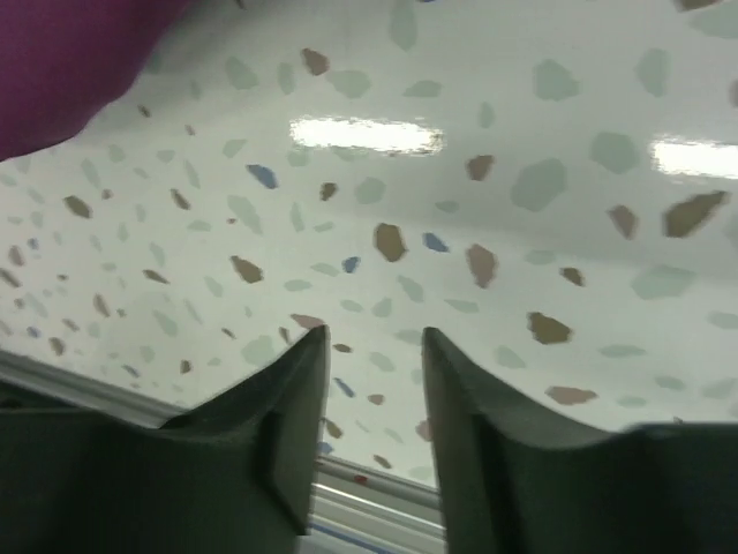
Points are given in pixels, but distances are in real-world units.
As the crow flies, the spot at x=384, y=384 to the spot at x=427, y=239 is 97 mm.
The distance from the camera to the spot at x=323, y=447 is 308 mm.
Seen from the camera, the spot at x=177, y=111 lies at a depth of 201 mm.
